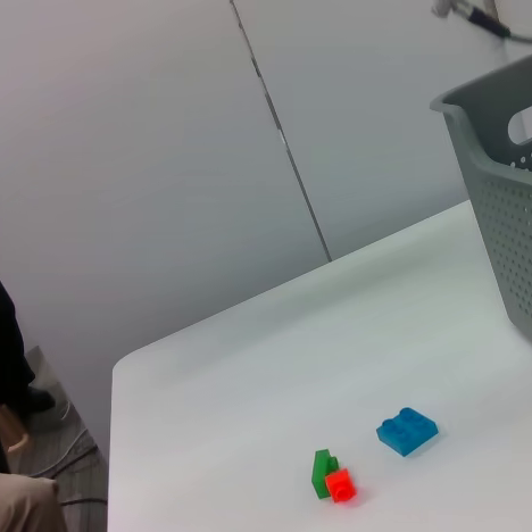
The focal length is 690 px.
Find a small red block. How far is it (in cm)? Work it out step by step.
Position in the image: (338, 482)
Edges: (334, 472), (346, 500)
Apparent size = √((346 - 334)² + (500 - 472)²) = 30 px
Real size ≈ 2.0 cm
Distance from the camera = focal length · real size / apparent size = 690 · 2.0 / 30 = 46.0 cm
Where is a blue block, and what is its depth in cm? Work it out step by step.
Position in the image: (404, 432)
Edges: (387, 444), (425, 417)
Apparent size = √((425 - 387)² + (444 - 417)²) = 47 px
Real size ≈ 3.4 cm
Distance from the camera = focal length · real size / apparent size = 690 · 3.4 / 47 = 49.9 cm
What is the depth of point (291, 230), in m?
0.91
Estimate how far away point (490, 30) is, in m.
0.85
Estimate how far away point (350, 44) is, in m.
0.84
